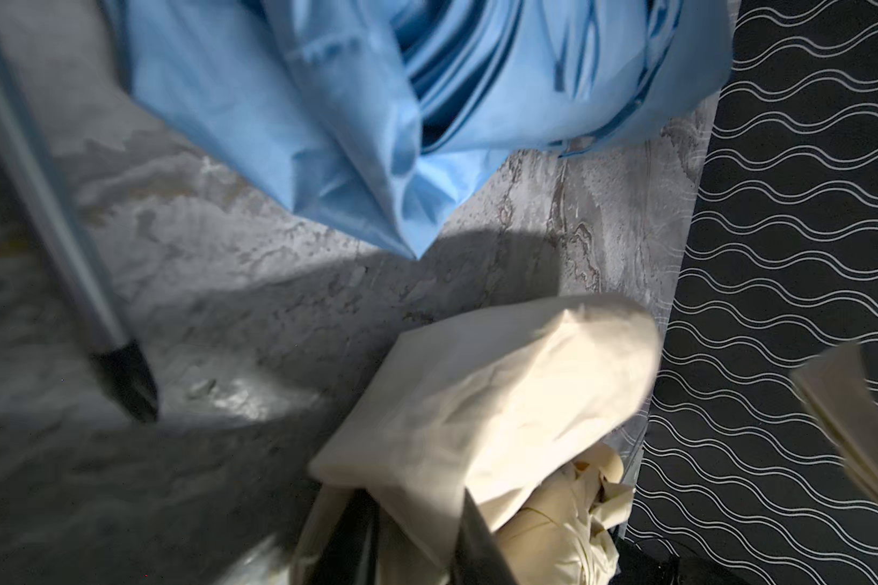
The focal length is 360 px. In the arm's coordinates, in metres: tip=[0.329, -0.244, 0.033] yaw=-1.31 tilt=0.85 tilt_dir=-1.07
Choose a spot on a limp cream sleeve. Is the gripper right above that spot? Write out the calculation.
Limp cream sleeve: pixel (493, 401)
Where the gripper would land: (363, 469)
Gap right in the image: about 0.014 m
Gap up in the image: about 0.029 m
Image right, in the arm's axes = (cos(yaw), sin(yaw)) = (cos(-1.31), sin(-1.31)) = (0.258, -0.966)
Image up, in the arm's axes = (-sin(yaw), cos(yaw)) = (0.966, 0.258)
Move = gap right * image right + gap up * image up = 0.014 * (0.258, -0.966) + 0.029 * (0.966, 0.258) = (0.032, -0.006) m
Goal = tip + move = (0.329, -0.244) + (0.032, -0.006) = (0.361, -0.250) m
Length of the move = sqrt(0.032^2 + (-0.006)^2) = 0.033 m
Lined up (within 0.02 m)? 0.033 >= 0.02, so no
